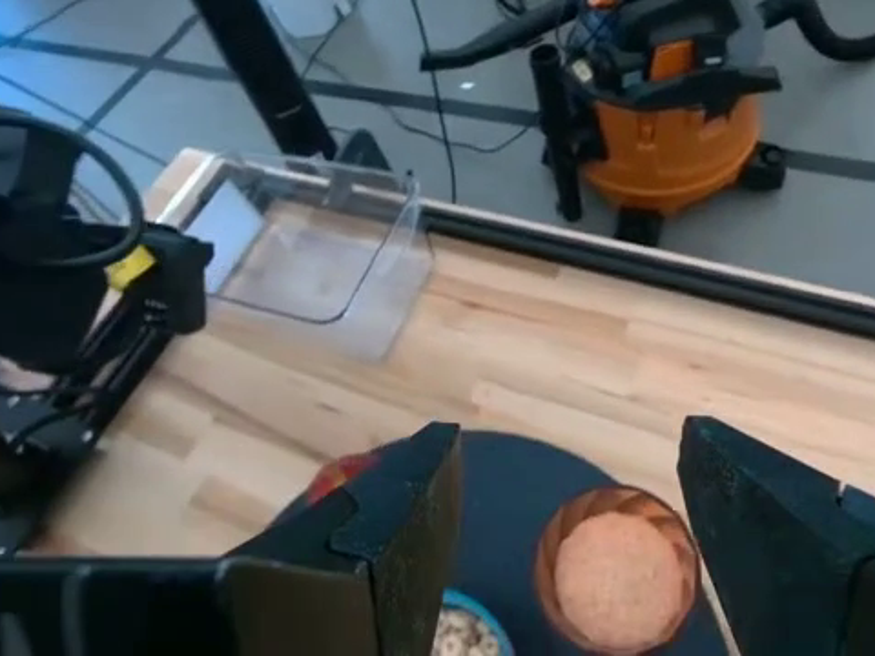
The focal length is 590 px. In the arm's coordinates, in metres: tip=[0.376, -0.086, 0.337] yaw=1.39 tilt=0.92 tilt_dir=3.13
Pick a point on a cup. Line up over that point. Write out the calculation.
Cup: at (618, 574)
Going straight down, the gripper lands at: (644, 599)
Offset right in the picture: about -0.013 m
Offset up in the picture: about 0.012 m
Picture right, in the arm's axes = (cos(yaw), sin(yaw)) = (cos(1.39), sin(1.39)) = (0.180, 0.984)
Picture up, in the arm's axes = (-sin(yaw), cos(yaw)) = (-0.984, 0.180)
Move = offset right * picture right + offset up * picture up = -0.013 * (0.180, 0.984) + 0.012 * (-0.984, 0.180) = (-0.014, -0.011) m
Target = tip + move = (0.376, -0.086) + (-0.014, -0.011) = (0.362, -0.097) m
Length of the move = sqrt((-0.014)^2 + (-0.011)^2) = 0.018 m
Lined up to begin with (within 0.02 m)? 0.018 < 0.02, so yes
